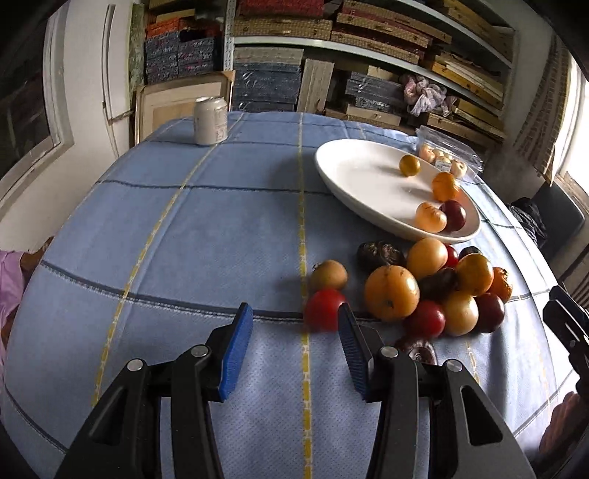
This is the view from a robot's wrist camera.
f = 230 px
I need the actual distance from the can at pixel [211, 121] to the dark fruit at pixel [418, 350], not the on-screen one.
Best guess: 0.428m.
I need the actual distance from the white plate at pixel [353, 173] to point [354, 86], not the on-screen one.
Best guess: 1.115m.
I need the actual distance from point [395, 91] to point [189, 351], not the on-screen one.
Best guess: 1.511m.
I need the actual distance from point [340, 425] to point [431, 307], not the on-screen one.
Best guess: 0.111m.
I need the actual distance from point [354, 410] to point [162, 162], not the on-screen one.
Best guess: 0.407m.
